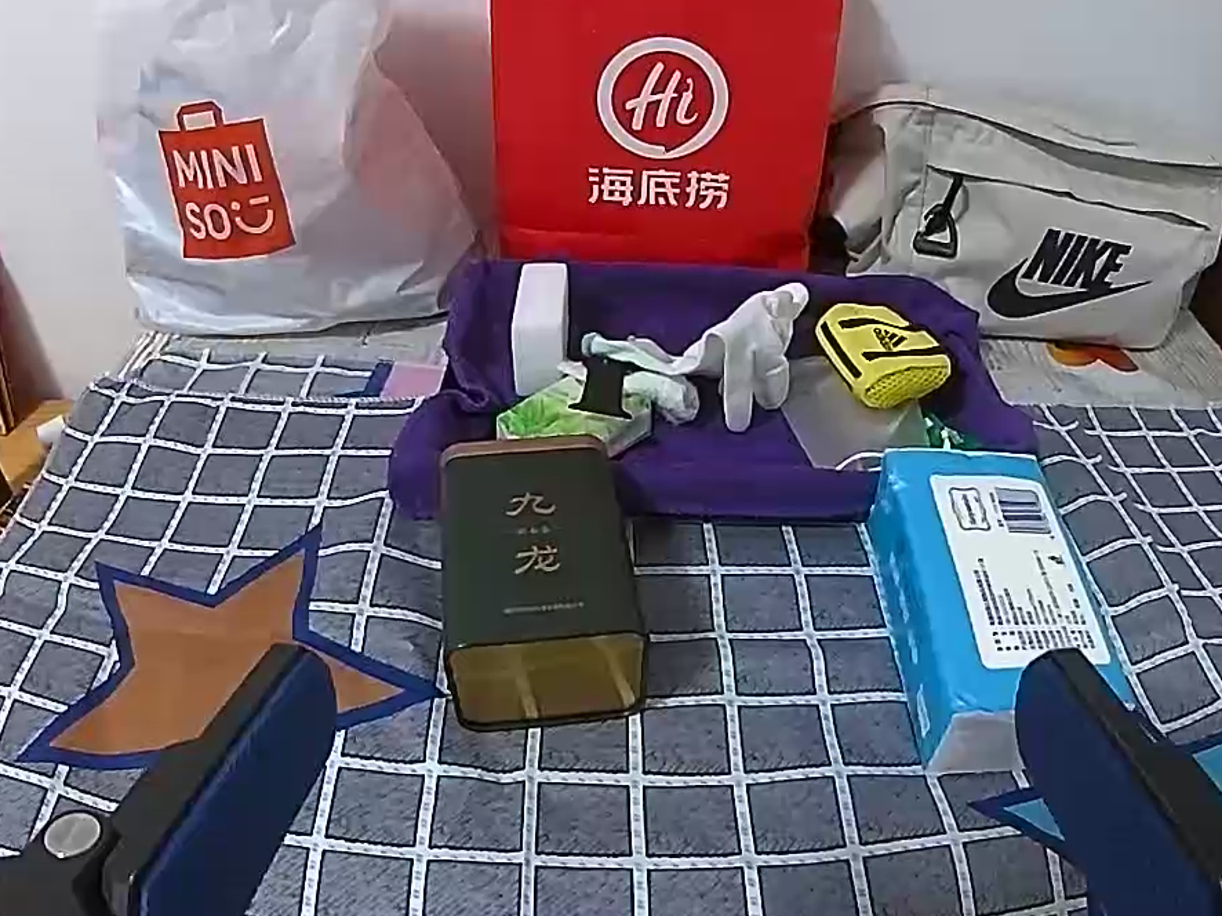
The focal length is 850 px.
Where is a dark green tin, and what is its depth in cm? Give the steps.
Position in the image: (539, 577)
Opposite edges: (441, 588), (635, 576)
Size in pixels = √((635 - 441)² + (588 - 576)²) = 194 px
True size ≈ 7.8 cm
Distance = focal length · true size / size in pixels = 850 · 7.8 / 194 = 34.2 cm
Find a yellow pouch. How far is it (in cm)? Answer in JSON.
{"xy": [883, 356], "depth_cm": 50.8}
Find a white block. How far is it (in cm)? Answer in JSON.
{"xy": [539, 315], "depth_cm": 49.4}
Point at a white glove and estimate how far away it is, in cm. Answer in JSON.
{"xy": [753, 341], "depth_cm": 47.8}
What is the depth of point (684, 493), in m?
0.436
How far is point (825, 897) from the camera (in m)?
0.291
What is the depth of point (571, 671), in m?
0.326
